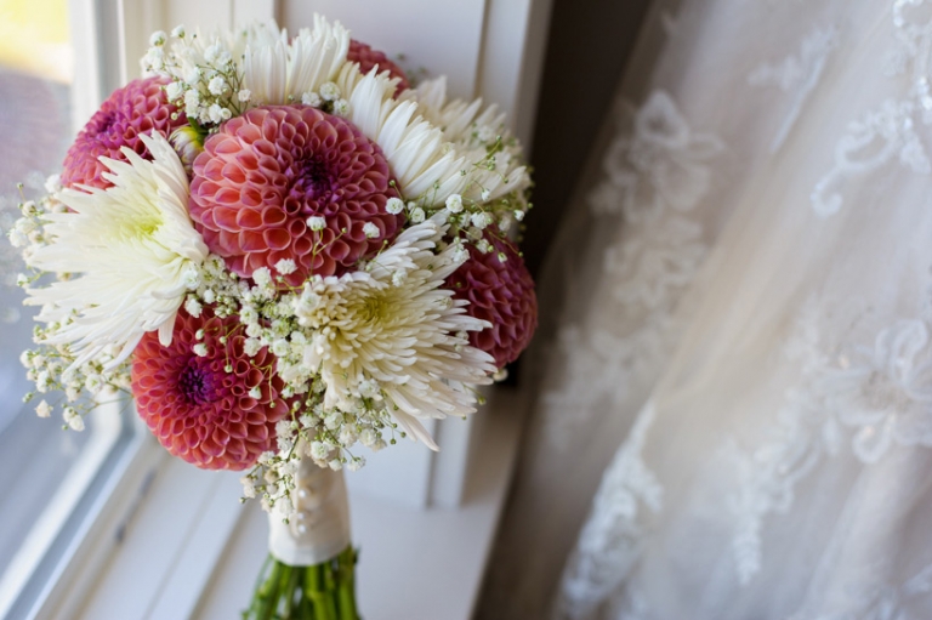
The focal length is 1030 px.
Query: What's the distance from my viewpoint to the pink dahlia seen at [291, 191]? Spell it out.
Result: four hundred eighty-nine millimetres
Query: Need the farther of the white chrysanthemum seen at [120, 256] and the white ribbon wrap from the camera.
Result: the white ribbon wrap
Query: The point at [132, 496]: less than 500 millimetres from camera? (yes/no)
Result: no
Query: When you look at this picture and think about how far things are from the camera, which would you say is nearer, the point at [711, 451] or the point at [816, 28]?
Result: the point at [816, 28]
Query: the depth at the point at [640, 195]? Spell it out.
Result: seven hundred seventy-five millimetres
